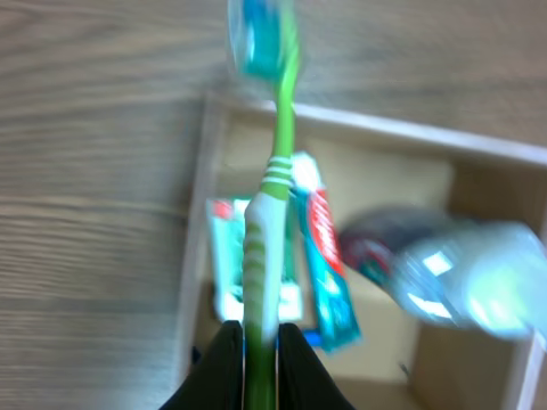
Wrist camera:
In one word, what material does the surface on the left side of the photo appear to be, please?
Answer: Wood
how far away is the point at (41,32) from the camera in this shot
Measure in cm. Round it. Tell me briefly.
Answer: About 24 centimetres from the camera.
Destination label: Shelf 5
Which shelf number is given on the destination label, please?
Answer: Shelf 5
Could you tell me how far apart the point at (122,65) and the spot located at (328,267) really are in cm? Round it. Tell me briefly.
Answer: 20 centimetres or so.
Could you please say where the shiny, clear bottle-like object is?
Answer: In the open box
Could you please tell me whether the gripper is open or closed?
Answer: The gripper is closed on the handle of a green and white toothbrush.
